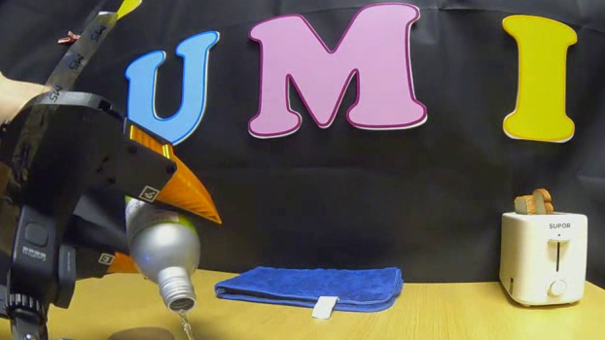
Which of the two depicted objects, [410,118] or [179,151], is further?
[179,151]

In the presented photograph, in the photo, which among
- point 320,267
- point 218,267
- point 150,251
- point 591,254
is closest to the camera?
point 150,251

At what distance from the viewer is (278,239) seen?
0.731m

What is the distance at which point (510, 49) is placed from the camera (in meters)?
0.490

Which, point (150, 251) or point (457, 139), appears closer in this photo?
point (150, 251)

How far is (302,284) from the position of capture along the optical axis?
60.8cm

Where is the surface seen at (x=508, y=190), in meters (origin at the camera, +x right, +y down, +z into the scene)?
(0.418, 0.037, 0.535)

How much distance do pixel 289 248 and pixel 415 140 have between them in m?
0.404

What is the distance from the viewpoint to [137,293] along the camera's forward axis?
0.597 metres

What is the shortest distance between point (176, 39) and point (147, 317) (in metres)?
0.789

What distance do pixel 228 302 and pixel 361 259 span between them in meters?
0.316

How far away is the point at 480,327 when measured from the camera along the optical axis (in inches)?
12.93

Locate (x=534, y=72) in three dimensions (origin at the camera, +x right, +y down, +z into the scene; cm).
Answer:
(43.8, -25.0, 46.9)

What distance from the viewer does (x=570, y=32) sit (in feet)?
1.372

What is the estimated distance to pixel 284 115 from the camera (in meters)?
0.694

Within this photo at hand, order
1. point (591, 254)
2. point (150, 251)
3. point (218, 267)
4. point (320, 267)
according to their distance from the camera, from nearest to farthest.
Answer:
point (150, 251)
point (591, 254)
point (320, 267)
point (218, 267)

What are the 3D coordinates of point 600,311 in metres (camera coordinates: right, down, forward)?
(0.446, 0.234, 0.260)

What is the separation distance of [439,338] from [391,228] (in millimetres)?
330

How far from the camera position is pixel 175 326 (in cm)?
41.3

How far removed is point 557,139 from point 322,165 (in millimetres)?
507

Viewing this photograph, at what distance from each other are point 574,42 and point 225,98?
814 millimetres

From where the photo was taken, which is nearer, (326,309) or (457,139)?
(326,309)

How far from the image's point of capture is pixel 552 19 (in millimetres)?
434
